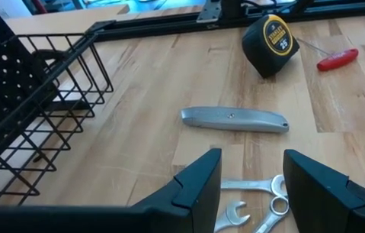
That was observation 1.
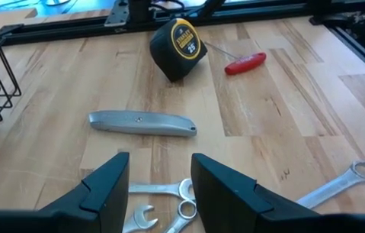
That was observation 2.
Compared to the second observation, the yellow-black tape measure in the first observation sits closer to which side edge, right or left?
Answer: right
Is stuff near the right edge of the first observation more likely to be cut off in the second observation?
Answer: no
